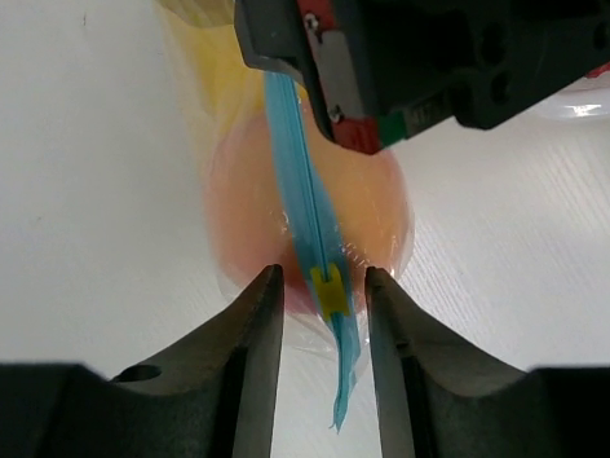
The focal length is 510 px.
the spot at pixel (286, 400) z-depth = 33.6cm.
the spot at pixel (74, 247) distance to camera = 33.2cm.
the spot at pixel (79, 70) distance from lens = 32.7cm.
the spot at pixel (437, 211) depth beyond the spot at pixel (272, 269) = 18.9cm.
